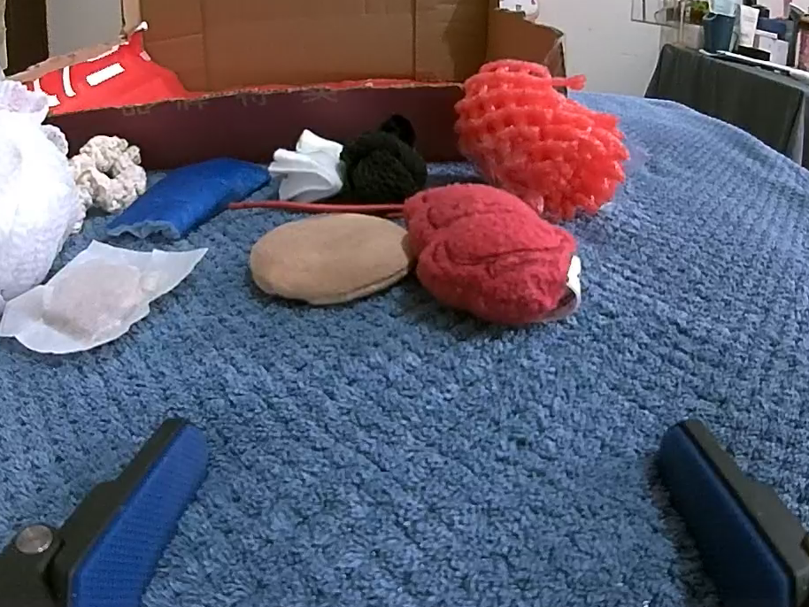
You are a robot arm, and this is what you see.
To crop this photo so the black knit stays in but the white packet near [95, 300] is cut off, which side should I trim from, left or right? Format: JSON

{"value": "left"}

Taking error as where the robot ended minus where it should be, in image x increasing rightward: if it should be at the white packet near [95, 300] but ended at the black knit, is the error negative or positive? Format: JSON

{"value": "positive"}

Does `assert z(the white packet near [95, 300]) <= z(the black knit)` pass, with z the distance along the camera's optical axis? Format: JSON

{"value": "yes"}

Which statement about distance from the camera is false: the black knit is nearer or the white packet near [95, 300] is nearer? Format: JSON

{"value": "the black knit is nearer"}

Scanning the photo from top to bottom, which of the white packet near [95, 300] or the black knit would you reach first? Format: JSON

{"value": "the black knit"}

Where, left or right, would the blue cloth near [192, 207] be in a left-right mirrored copy of the picture? Format: JSON

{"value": "right"}

